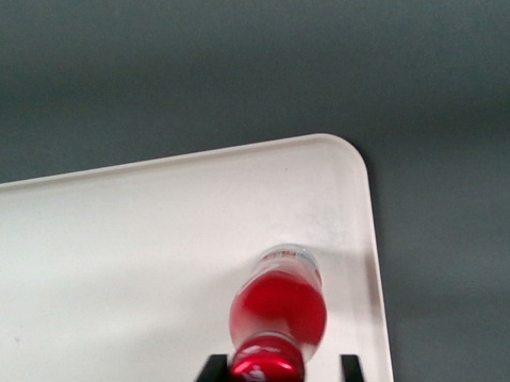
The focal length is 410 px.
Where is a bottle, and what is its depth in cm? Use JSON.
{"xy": [279, 314], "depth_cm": 18.7}
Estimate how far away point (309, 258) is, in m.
0.303
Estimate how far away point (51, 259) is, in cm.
32.9
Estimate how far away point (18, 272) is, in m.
0.331
